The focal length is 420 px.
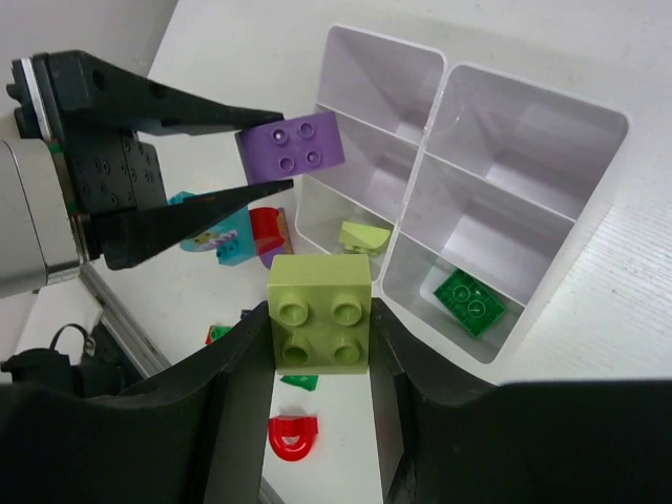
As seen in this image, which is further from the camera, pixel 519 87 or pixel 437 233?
pixel 437 233

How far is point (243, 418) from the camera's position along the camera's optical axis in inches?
3.50

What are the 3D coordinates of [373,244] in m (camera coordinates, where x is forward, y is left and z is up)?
(0.350, -0.030, 0.009)

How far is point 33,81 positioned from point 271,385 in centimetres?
14.4

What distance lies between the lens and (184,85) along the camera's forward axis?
22.76 inches

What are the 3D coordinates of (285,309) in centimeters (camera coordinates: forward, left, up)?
(13.0, 1.6, -1.7)

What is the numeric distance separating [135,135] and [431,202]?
0.619ft

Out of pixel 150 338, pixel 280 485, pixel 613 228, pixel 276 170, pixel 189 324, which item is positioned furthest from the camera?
pixel 150 338

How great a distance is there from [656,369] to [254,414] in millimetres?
284

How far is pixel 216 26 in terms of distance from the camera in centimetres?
55.4

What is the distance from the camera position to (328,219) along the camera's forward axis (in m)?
0.38

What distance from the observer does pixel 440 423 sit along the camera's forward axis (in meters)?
0.05

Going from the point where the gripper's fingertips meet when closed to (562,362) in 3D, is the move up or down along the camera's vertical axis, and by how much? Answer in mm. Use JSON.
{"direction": "down", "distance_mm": 58}

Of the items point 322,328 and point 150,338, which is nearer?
point 322,328

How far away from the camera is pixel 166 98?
0.19 meters

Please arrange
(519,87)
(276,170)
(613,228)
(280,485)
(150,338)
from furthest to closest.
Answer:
1. (150,338)
2. (280,485)
3. (613,228)
4. (276,170)
5. (519,87)

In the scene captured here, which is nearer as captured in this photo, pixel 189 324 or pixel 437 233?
pixel 437 233

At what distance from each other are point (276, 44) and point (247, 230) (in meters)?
0.25

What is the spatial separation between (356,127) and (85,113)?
18.8cm

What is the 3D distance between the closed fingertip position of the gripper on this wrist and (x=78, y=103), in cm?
12.1

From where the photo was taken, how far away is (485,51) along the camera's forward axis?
1.151 ft

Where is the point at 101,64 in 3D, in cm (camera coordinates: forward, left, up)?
(16.3, 9.4, 7.6)

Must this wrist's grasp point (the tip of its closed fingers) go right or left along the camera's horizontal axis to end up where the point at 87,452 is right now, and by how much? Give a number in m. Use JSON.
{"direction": "left", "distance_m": 0.020}

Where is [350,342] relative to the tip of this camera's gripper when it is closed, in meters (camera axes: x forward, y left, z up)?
(-0.018, -0.009, -0.008)

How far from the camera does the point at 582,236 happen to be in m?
0.29

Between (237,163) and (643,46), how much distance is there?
0.40 m

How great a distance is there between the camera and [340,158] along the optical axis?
0.26m
